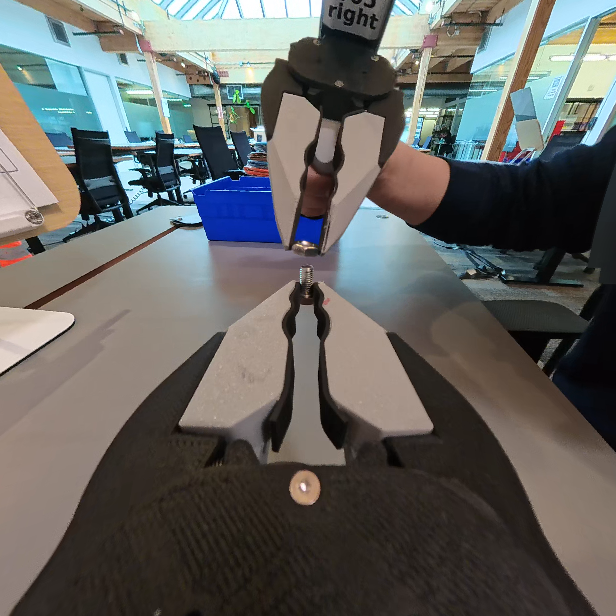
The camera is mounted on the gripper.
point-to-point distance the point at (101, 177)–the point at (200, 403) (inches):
132.7
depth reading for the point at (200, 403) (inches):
2.7
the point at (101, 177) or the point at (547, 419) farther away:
point at (101, 177)
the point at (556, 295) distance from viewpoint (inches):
74.8
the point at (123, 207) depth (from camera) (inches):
120.6
